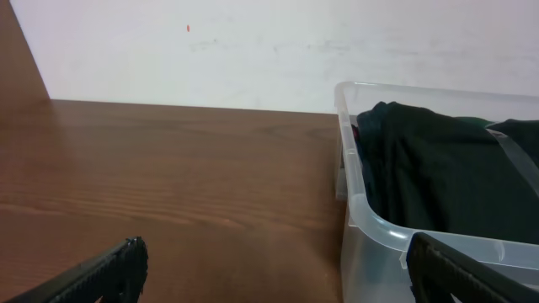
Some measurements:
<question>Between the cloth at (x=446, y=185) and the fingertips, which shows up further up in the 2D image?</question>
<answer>The cloth at (x=446, y=185)</answer>
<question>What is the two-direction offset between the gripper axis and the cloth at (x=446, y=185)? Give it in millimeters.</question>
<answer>113 millimeters right, then 23 millimeters down</answer>
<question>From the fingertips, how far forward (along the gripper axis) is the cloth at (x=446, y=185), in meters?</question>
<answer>About 0.076 meters</answer>
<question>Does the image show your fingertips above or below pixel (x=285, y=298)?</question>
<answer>Above</answer>
